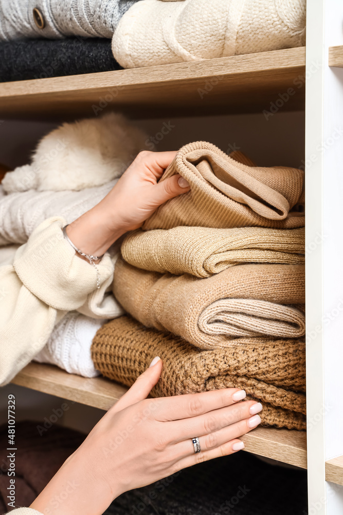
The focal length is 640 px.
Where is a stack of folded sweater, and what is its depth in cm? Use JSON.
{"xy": [217, 288], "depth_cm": 73.8}
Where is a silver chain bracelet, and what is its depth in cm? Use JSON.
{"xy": [85, 255], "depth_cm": 88.2}
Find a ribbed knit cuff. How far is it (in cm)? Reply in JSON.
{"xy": [57, 268], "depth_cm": 85.7}
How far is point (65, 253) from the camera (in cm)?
86.1
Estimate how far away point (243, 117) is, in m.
1.067
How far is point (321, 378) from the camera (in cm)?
69.1
